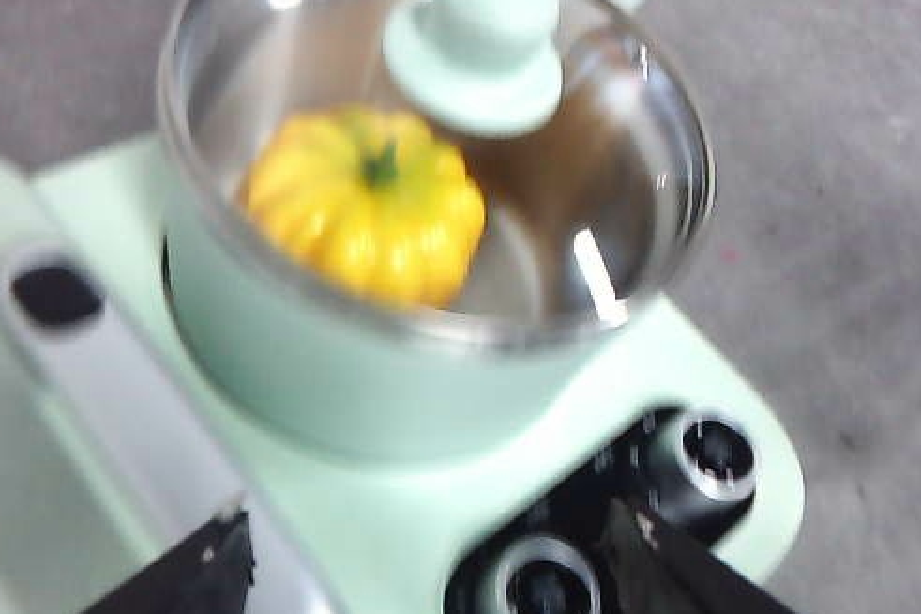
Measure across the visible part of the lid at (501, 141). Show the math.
Physical span ≈ 15.8 cm
Endpoints: (164, 59), (712, 193)
Span in pixels = √((712 − 164)² + (193 − 59)²) = 564 px
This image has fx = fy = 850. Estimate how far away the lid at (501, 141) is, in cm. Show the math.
Distance = focal length × physical span ÷ span in pixels = 850 × 15.8 ÷ 564 = 23.8 cm
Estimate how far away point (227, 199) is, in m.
0.207
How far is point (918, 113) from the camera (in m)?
0.557
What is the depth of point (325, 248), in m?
0.251
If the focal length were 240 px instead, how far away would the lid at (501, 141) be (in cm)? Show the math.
Distance = focal length × physical span ÷ span in pixels = 240 × 15.8 ÷ 564 = 6.7 cm
